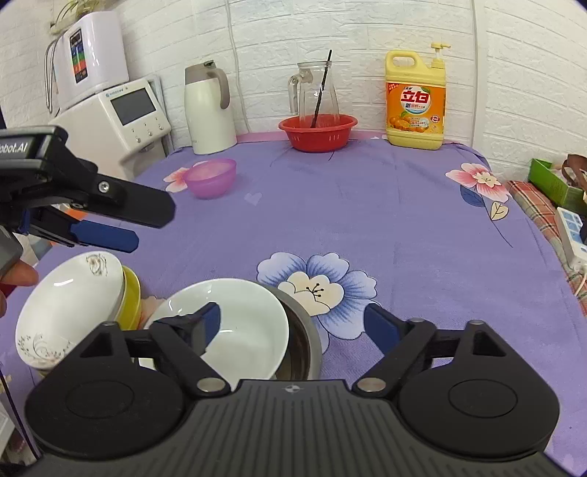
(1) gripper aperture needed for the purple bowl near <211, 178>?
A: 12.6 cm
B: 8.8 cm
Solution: B
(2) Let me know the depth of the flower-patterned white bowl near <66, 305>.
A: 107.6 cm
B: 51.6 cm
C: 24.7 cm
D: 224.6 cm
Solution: C
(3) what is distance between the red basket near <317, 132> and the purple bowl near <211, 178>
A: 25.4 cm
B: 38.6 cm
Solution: A
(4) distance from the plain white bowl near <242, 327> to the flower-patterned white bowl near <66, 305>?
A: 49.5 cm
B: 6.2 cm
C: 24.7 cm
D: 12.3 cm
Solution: C
